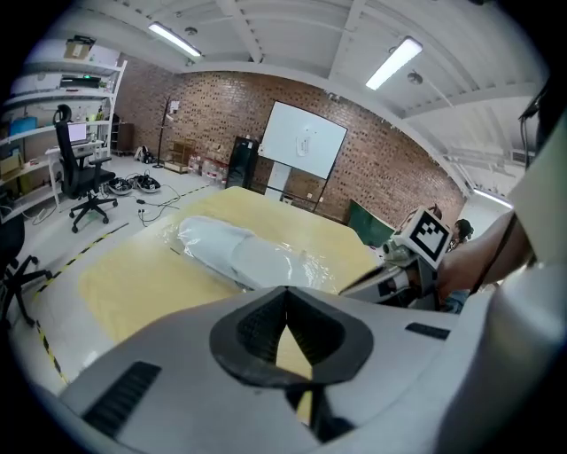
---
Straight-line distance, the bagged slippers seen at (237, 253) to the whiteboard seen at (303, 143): 81.5 inches.
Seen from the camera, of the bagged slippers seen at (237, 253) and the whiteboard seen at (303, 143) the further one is the whiteboard.
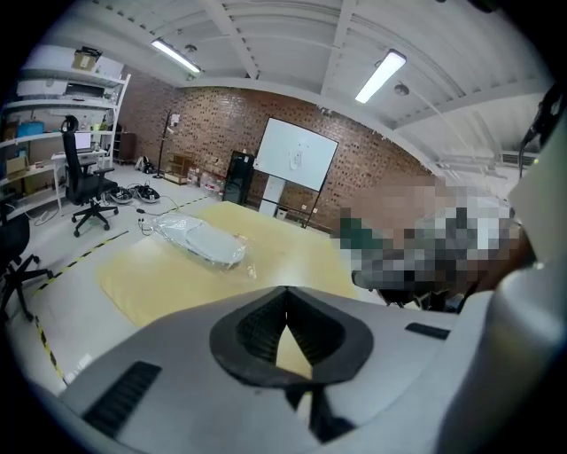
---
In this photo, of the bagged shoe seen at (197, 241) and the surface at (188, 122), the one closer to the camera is the bagged shoe seen at (197, 241).
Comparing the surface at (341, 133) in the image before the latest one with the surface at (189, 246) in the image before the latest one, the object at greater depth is the surface at (341, 133) in the image before the latest one.
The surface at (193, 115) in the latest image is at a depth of 89.1 inches.
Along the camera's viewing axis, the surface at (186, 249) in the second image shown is 11.3 inches out.
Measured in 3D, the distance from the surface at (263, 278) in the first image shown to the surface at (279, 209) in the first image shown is 13.2 inches.
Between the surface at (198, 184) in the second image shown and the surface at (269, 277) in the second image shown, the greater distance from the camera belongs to the surface at (198, 184) in the second image shown.
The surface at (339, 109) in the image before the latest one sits 77.6 inches from the camera.
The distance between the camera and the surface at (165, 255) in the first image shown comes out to 7.0 inches.
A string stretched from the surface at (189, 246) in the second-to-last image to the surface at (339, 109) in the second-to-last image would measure 119.8 inches.
